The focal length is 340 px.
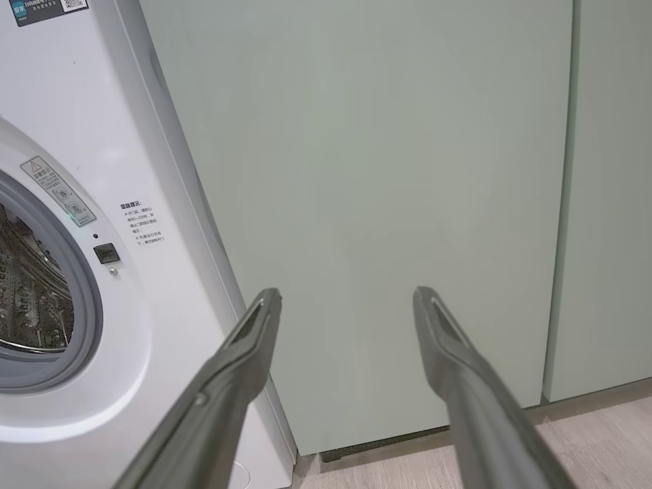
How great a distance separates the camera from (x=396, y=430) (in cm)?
52.7

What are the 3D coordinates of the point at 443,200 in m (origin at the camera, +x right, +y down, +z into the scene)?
(0.141, -0.052, 0.397)

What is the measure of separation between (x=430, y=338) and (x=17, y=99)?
0.436 m

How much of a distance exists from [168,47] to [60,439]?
0.565 m

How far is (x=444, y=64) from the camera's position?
1.141 ft

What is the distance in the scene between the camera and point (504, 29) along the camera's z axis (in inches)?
13.33

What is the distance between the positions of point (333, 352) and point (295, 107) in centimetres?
31.5

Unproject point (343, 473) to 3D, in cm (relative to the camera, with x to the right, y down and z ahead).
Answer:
(3.2, 42.7, 58.3)

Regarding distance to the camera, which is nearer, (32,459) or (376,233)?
(376,233)

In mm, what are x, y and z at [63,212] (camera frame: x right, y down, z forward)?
(-296, -35, 390)

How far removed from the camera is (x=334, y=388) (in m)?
0.488

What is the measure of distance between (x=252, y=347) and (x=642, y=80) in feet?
1.688

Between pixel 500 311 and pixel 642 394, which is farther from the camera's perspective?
pixel 642 394

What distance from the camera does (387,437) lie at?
53.2 cm

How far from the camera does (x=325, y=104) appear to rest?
356mm

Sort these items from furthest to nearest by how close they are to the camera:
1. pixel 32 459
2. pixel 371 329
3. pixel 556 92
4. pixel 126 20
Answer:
pixel 32 459 → pixel 371 329 → pixel 556 92 → pixel 126 20

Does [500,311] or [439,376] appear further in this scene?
[500,311]

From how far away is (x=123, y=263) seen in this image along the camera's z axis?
41.2 centimetres

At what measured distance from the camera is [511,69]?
1.153 ft

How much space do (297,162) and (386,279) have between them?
18.2 cm

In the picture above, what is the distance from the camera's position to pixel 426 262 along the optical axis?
0.423m

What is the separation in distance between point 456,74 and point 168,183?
324 millimetres

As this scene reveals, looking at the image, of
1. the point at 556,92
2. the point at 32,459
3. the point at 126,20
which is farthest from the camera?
the point at 32,459
